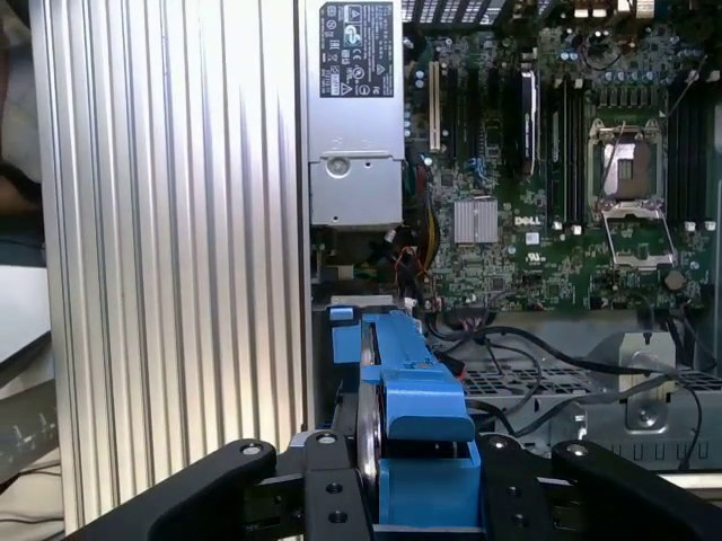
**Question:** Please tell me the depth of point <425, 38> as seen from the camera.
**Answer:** Around 45.5 centimeters

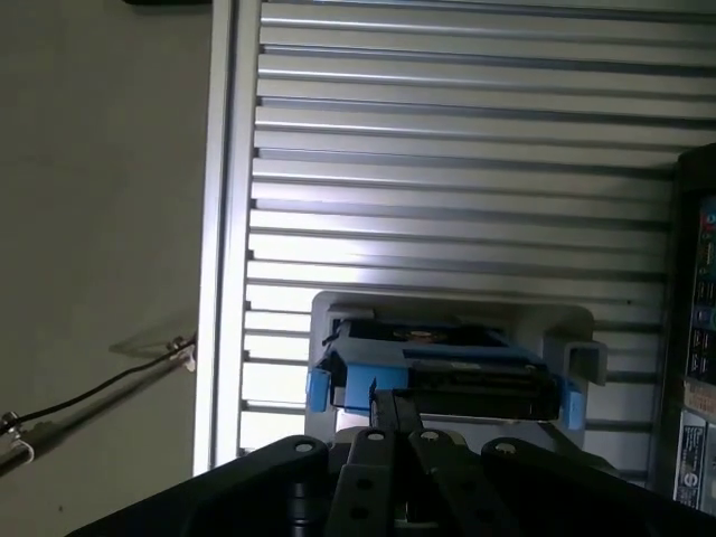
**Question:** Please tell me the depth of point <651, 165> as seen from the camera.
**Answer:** Around 34.9 centimeters

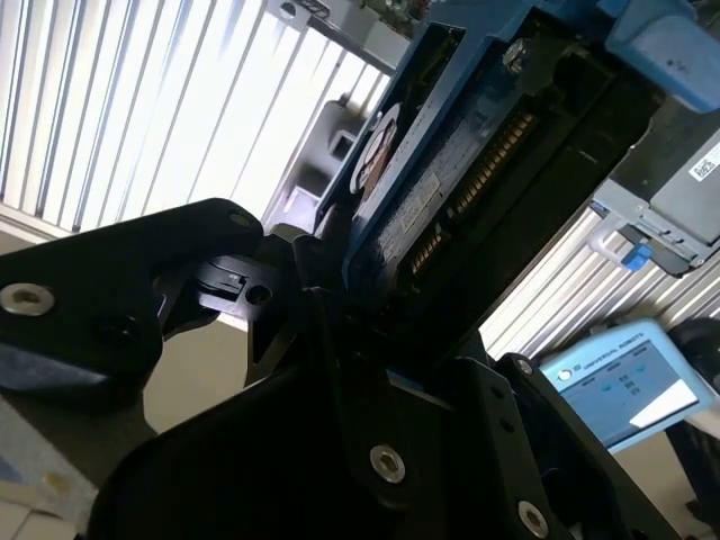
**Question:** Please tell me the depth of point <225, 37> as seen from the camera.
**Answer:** Around 40.6 centimeters

